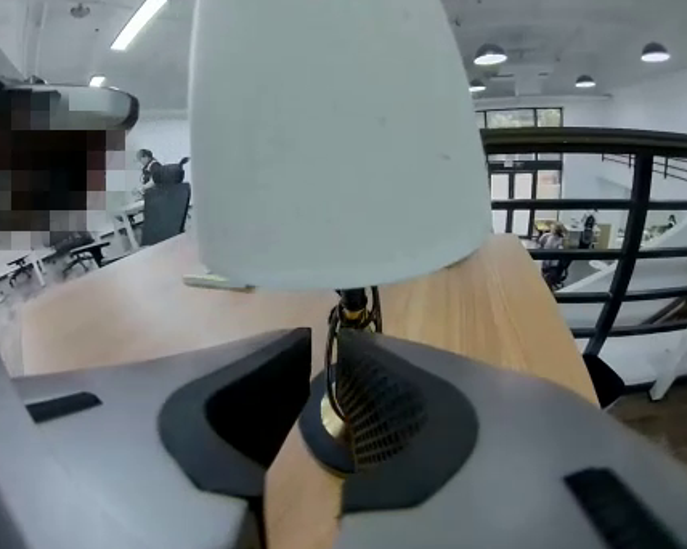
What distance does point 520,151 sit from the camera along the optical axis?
23.05 inches

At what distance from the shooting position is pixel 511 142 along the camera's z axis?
575 millimetres

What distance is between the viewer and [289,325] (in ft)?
1.33

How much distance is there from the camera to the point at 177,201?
1186 millimetres

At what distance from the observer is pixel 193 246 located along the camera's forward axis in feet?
2.63
